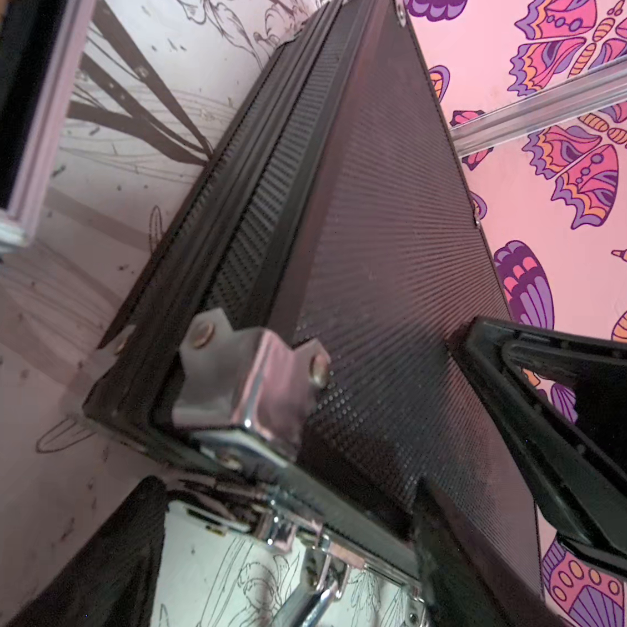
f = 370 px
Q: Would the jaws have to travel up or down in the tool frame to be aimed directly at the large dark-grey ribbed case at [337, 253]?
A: up
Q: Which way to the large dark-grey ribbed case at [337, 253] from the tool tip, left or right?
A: right
